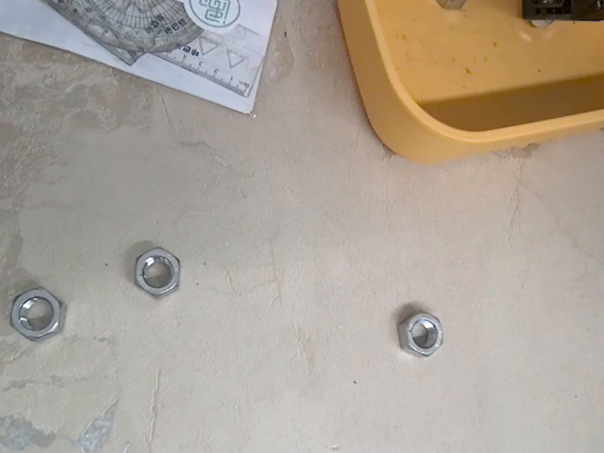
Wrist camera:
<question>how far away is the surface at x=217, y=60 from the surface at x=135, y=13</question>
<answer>The distance is about 52 millimetres.</answer>
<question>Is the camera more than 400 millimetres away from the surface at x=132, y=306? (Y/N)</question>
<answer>N</answer>
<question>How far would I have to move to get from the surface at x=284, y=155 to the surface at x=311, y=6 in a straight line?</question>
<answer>Roughly 100 millimetres in a straight line.</answer>
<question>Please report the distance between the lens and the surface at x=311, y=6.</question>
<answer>362 millimetres, roughly.</answer>
